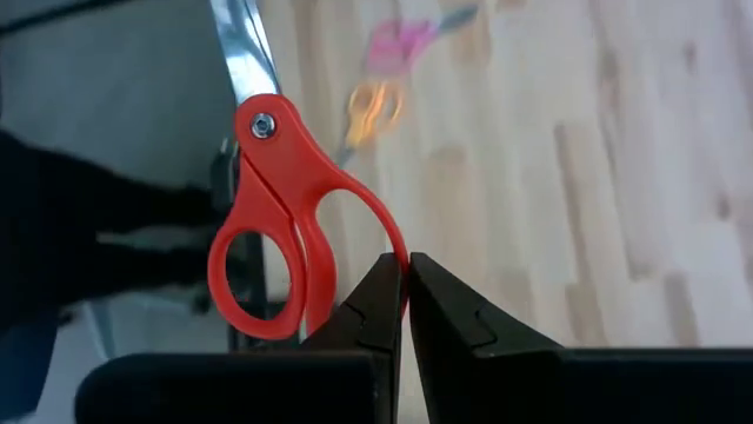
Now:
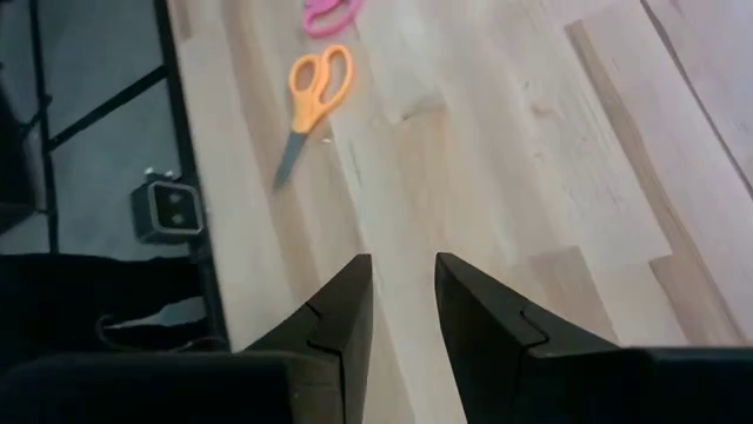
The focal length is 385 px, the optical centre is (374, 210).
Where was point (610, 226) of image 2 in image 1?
[549, 260]
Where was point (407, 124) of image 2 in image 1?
[433, 160]
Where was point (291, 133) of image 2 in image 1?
[343, 142]
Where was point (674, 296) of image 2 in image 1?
[574, 308]
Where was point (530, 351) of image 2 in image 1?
on the gripper
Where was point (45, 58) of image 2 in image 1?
out of view
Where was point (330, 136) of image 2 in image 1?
[374, 153]
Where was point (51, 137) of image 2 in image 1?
out of view
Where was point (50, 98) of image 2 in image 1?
out of view
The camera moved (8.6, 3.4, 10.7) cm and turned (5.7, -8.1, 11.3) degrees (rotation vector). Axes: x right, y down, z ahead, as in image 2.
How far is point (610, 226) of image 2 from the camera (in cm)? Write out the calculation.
Match in image 1: (549, 260)
Lens distortion: small
With the camera's turn undone = (549, 260) rotated by (-5.7, 8.1, -11.3) degrees = (634, 260)
Disparity in y = 260 - 226 = 34 px
Pixels from centre = 260 - 210 = 50 px
Depth = (focal length × move down - pixels from centre × move ahead) / disparity = (385 × 3.4 - 50 × 10.7) / 34 = (1309 - 535) / 34 = 774 / 34 = 22.8 cm
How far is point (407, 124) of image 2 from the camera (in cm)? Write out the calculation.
Match in image 1: (433, 160)
Lens distortion: small
With the camera's turn undone = (433, 160) rotated by (-5.7, 8.1, -11.3) degrees = (482, 181)
Disparity in x = 482 - 407 = 75 px
Pixels from centre = 482 - 374 = 108 px
Depth = (focal length × move right - pixels from centre × move ahead) / disparity = (385 × 8.6 - 108 × 10.7) / 75 = (3311 - 1155.6) / 75 = 2155.4 / 75 = 28.7 cm
